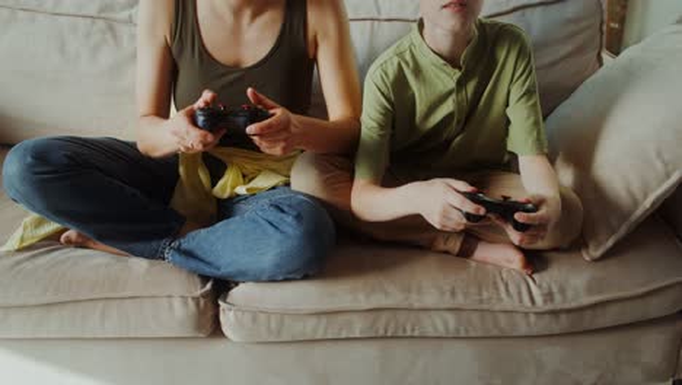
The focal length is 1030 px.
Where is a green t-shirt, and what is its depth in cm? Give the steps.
Position in the image: (451, 107)
Edges: (360, 137), (535, 79)
Size in the image = √((535 - 360)² + (137 - 79)²) = 184 px
True size ≈ 37.3 cm
Distance = focal length × true size / size in the image = 1030 × 37.3 / 184 = 208.8 cm
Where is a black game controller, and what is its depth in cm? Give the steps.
Position in the image: (500, 209)
Edges: (461, 193), (535, 212)
Size in the image = √((535 - 461)² + (212 - 193)²) = 76 px
True size ≈ 14.0 cm
Distance = focal length × true size / size in the image = 1030 × 14.0 / 76 = 189.7 cm
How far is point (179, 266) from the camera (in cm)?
202.4
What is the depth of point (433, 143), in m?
2.136
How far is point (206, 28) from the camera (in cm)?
215.1
